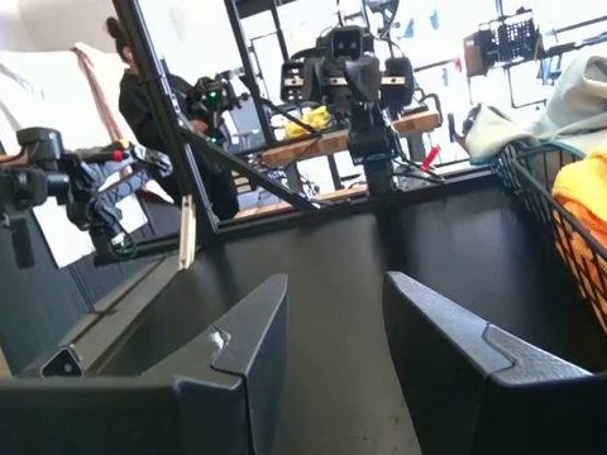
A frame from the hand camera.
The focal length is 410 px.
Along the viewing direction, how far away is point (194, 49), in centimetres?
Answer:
331.0 cm.
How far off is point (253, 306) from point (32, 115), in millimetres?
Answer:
3012 mm.
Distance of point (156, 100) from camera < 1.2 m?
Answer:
Yes.
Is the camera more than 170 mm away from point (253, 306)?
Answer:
No.
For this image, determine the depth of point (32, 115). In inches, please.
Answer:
98.7 in.
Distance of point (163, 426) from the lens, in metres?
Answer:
0.036 m.
